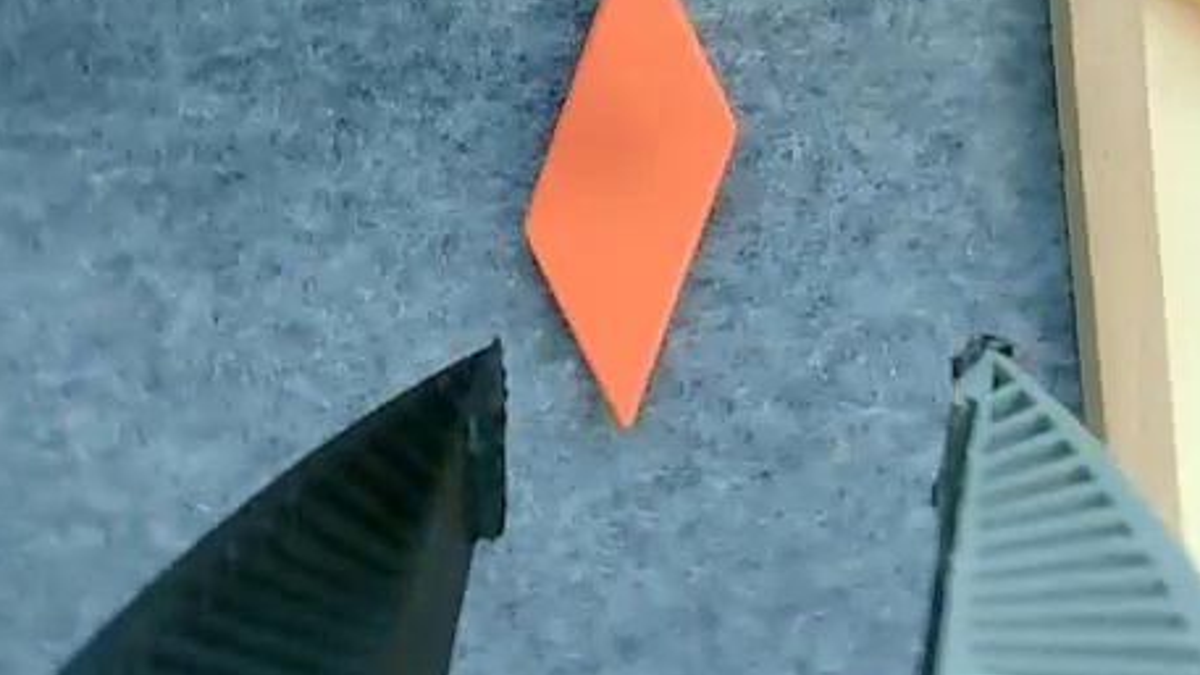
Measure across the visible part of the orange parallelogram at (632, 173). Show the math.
Physical span ≈ 2.5 cm
Edges: (550, 144), (714, 202)
Span in the image = √((714 − 550)² + (202 − 144)²) = 174 px
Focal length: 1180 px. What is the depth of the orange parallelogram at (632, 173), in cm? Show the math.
Distance = focal length × physical span ÷ span in the image = 1180 × 2.5 ÷ 174 = 17.0 cm
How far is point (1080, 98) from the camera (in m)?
0.164
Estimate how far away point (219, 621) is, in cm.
8.7
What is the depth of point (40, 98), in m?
0.187
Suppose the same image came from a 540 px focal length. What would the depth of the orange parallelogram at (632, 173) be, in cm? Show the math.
Distance = focal length × physical span ÷ span in the image = 540 × 2.5 ÷ 174 = 7.8 cm
